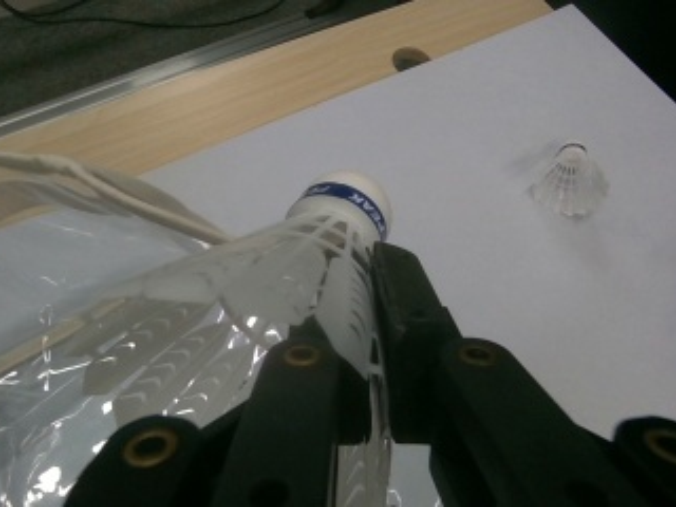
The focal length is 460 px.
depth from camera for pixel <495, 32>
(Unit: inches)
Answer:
22.7
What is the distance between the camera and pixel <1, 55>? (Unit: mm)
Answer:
1171
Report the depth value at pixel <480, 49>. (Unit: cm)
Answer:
52.2
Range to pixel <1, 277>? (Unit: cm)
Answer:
32.2
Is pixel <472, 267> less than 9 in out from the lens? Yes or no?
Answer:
no
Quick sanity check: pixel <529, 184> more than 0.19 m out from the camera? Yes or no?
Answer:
yes
